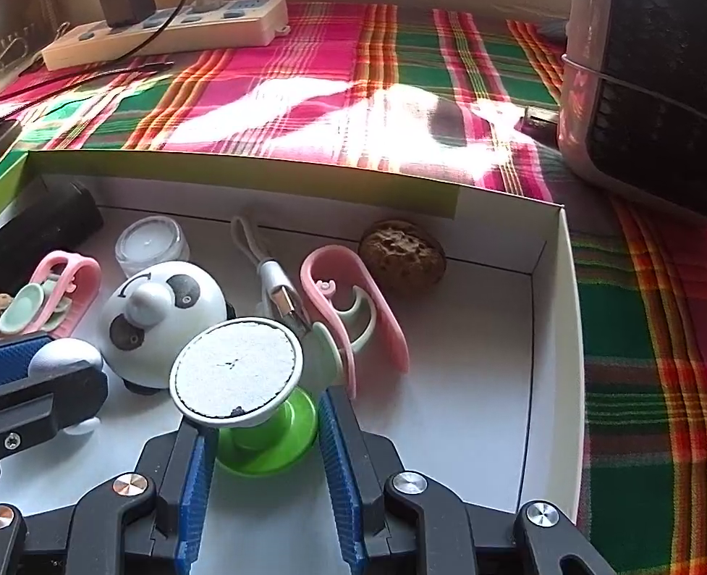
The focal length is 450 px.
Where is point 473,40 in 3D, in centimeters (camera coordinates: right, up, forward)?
(11.4, 20.9, 33.5)

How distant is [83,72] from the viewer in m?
0.33

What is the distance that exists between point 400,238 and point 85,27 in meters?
0.46

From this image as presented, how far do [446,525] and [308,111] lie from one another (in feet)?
0.75

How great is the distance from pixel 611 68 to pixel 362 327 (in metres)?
0.15

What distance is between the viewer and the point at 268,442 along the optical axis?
113 millimetres

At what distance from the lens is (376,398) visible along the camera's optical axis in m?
0.13

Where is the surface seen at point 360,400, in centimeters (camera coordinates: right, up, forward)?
(0.3, -3.4, 13.4)

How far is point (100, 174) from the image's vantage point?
174 millimetres

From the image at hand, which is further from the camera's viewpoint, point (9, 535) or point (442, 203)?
point (442, 203)

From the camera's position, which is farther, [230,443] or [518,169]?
[518,169]

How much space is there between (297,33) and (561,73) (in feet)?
0.74

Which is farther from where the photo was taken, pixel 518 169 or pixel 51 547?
pixel 518 169

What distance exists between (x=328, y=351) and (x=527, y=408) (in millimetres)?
67

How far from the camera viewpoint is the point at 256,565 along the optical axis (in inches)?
4.01

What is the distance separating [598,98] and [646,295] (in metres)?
0.09

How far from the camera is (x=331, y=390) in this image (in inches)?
4.52

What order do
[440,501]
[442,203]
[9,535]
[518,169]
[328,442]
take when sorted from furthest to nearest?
[518,169] → [442,203] → [328,442] → [440,501] → [9,535]

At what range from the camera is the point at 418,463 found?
121 mm

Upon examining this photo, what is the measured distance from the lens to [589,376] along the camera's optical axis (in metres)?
0.14

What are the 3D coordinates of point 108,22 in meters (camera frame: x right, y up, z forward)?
(-0.224, 0.263, 0.329)

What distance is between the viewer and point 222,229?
17.8 cm

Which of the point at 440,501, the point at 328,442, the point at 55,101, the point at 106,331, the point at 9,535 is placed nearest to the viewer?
the point at 9,535
